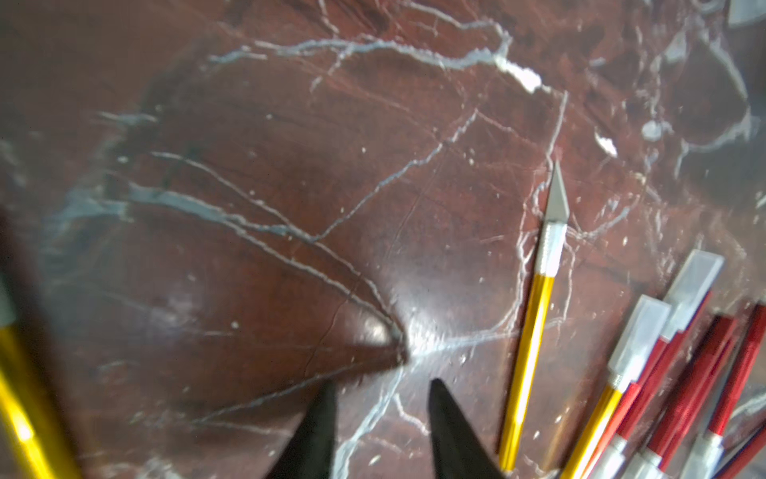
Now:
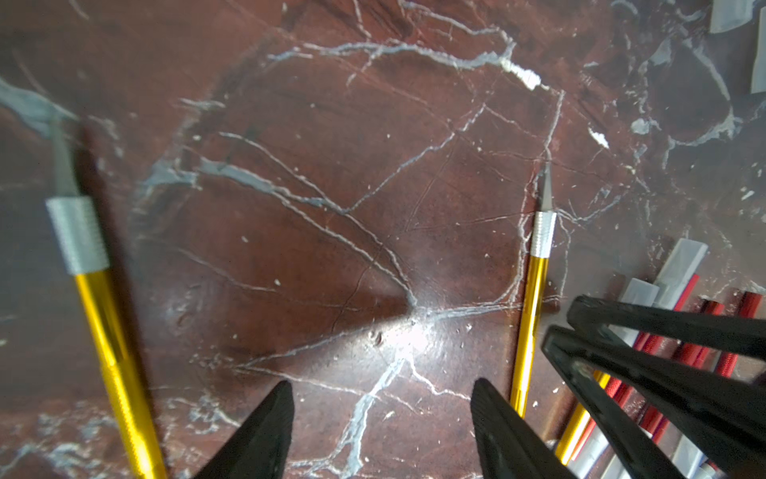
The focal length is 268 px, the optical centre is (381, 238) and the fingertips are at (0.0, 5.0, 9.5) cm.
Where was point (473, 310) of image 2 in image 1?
[467, 340]
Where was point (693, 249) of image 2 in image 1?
[708, 262]
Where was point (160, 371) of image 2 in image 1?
[94, 435]
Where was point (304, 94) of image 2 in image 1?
[258, 102]
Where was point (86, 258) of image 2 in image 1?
out of view
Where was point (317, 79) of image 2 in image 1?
[273, 84]
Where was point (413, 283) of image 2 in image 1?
[397, 316]
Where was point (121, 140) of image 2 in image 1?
[22, 165]
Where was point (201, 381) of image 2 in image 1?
[147, 443]
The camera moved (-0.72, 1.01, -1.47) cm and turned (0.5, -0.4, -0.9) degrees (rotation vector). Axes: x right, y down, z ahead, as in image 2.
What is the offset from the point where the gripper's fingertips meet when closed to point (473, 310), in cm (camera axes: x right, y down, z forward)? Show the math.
Match in image 1: (467, 340)
Lens distortion: small
Corrected for the turn = (467, 340) rotated by (-0.5, 0.4, 0.9) degrees = (468, 344)
Disparity in y = 344 − 310 = 34 px
Pixels from centre = 344 − 238 = 106 px
Depth = (focal length × move down − pixels from centre × move ahead) / disparity = (268 × 1.01 − 106 × (-1.47)) / 34 = (270.68 − (-155.82)) / 34 = 426.5 / 34 = 12.5 cm
Right of the camera ≈ 4.3 cm
Down from the camera ≈ 3.1 cm
Offset = (right, down, depth) − fingertips = (4.3, 3.1, 12.5) − (0.0, 5.0, 9.5) = (4.3, -1.9, 3.0) cm
Between the fingers? no
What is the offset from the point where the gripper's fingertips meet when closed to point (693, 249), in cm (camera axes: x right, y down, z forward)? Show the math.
Match in image 1: (708, 262)
Lens distortion: small
Corrected for the turn = (708, 262) rotated by (-0.5, 0.4, 0.9) degrees = (713, 270)
Disparity in y = 270 − 249 = 21 px
Pixels from centre = 270 − 238 = 32 px
Depth = (focal length × move down − pixels from centre × move ahead) / disparity = (268 × 1.01 − 32 × (-1.47)) / 21 = (270.68 − (-47.04)) / 21 = 317.72 / 21 = 15.1 cm
Right of the camera ≈ 17.7 cm
Down from the camera ≈ 0.5 cm
Offset = (right, down, depth) − fingertips = (17.7, 0.5, 15.1) − (0.0, 5.0, 9.5) = (17.7, -4.5, 5.6) cm
Between the fingers? no
